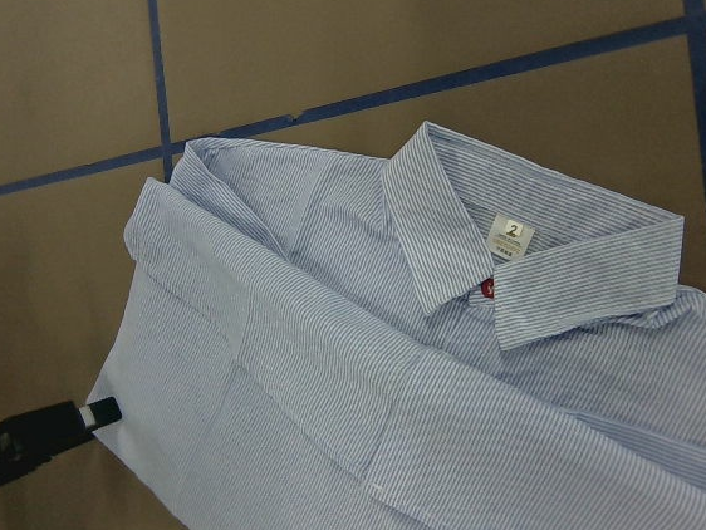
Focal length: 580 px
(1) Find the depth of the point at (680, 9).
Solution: 31.1 cm
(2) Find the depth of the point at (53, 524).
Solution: 56.6 cm
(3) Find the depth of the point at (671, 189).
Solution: 31.7 cm
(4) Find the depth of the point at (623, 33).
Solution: 32.5 cm
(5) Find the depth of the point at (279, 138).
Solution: 43.6 cm
